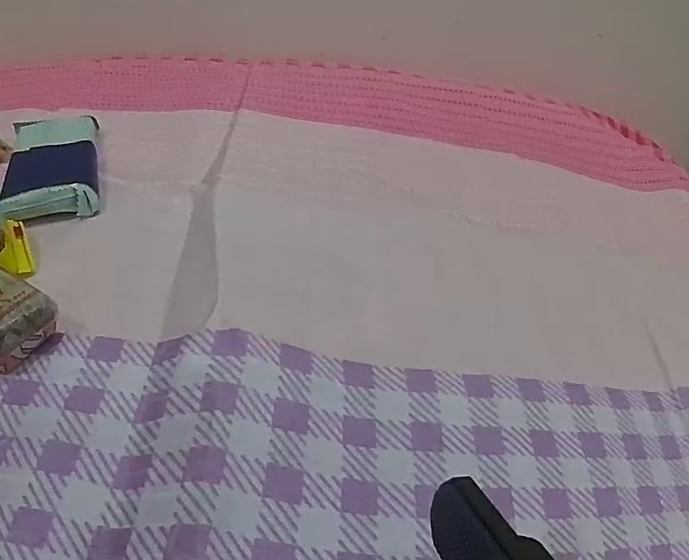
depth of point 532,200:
35 centimeters
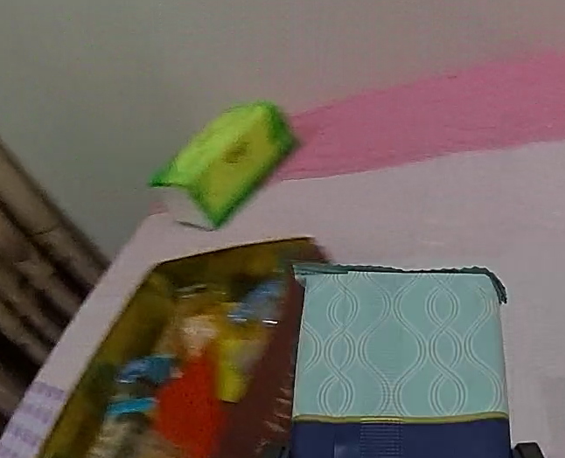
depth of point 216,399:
30 centimeters
